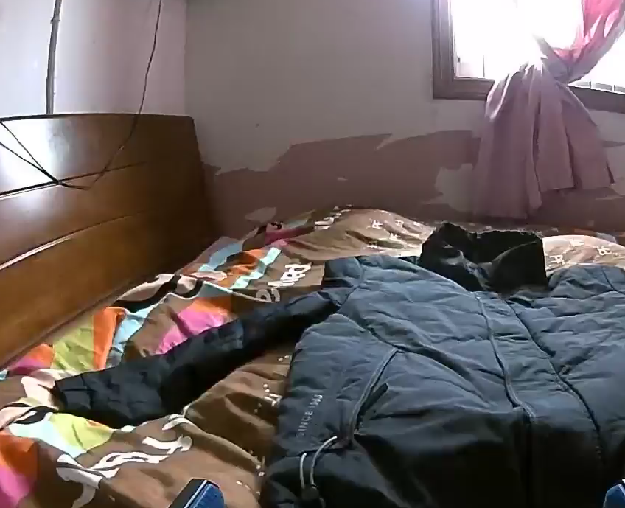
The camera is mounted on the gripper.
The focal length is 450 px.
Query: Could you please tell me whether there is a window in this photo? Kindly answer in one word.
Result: Yes
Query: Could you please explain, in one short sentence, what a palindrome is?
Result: A palindrome is a word or phrase that reads the same forwards and backwards.
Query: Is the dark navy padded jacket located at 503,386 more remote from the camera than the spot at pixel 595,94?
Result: No.
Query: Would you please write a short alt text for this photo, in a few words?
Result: Dark padded jacket spread on a colorful bed
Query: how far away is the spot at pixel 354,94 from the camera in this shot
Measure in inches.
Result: It's about 60.1 in away.
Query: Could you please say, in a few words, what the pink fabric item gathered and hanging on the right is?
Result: A tied-back curtain
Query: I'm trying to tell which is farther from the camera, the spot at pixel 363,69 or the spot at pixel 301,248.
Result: The spot at pixel 363,69 is the more distant one.
